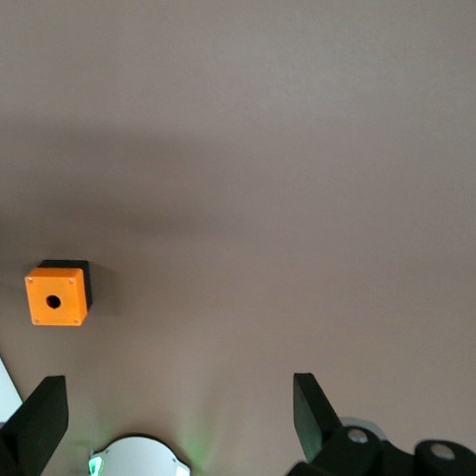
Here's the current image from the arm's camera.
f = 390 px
how far left-right is the metal bolt at (439, 450) relative to the hand
a) 6.8 cm right
b) 6.8 cm left
a
The metal bolt at (439, 450) is how far from the camera?
a) 4.8 cm
b) 9.4 cm
c) 2.5 cm
d) 18.4 cm
b
